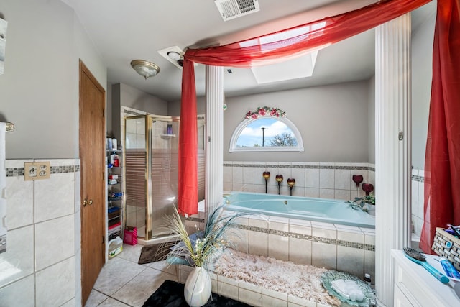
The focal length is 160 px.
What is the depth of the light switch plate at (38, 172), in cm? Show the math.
Endpoints: (24, 171), (50, 171)
True size ≈ 16.7 cm
Size in pixels = 50 − 24 = 26 px
Distance from the camera = focal length × true size ÷ size in pixels = 160 × 16.7 ÷ 26 = 102.8 cm
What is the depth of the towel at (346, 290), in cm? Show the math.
Endpoints: (333, 280), (362, 301)
True size ≈ 25.8 cm
Size in pixels = √((362 − 333)² + (301 − 280)²) = 36 px
Distance from the camera = focal length × true size ÷ size in pixels = 160 × 25.8 ÷ 36 = 114.7 cm
